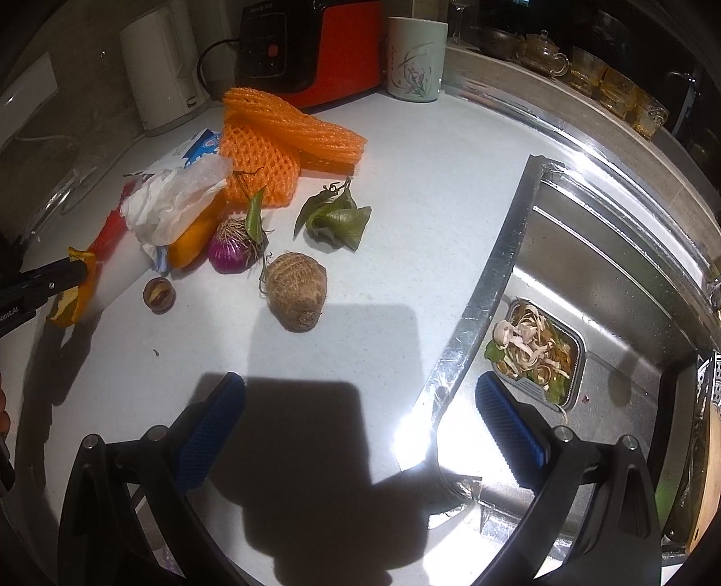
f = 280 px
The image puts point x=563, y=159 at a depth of 278 mm.
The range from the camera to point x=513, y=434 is 74 mm.
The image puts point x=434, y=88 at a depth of 316 mm.
